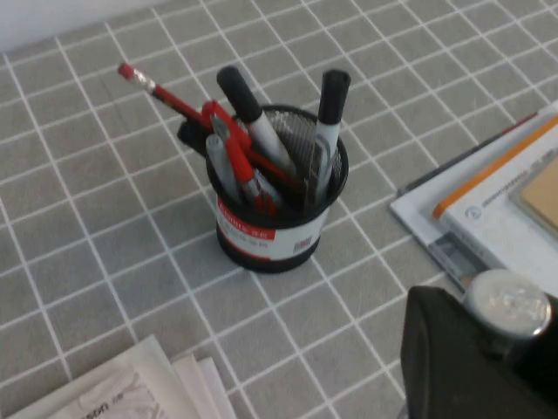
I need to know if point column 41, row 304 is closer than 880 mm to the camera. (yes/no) Yes
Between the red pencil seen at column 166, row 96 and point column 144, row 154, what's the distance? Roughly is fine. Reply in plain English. The vector from the red pencil seen at column 166, row 96 to point column 144, row 154 has a length of 167 mm.
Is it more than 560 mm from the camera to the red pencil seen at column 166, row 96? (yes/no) No
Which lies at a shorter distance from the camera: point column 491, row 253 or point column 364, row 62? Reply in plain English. Weighing point column 491, row 253 against point column 364, row 62 for camera distance, the nearer is point column 491, row 253.
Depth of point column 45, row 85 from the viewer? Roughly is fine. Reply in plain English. In this image, the depth of point column 45, row 85 is roughly 468 mm.
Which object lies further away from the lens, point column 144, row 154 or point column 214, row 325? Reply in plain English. Between point column 144, row 154 and point column 214, row 325, the object deeper in the scene is point column 144, row 154.
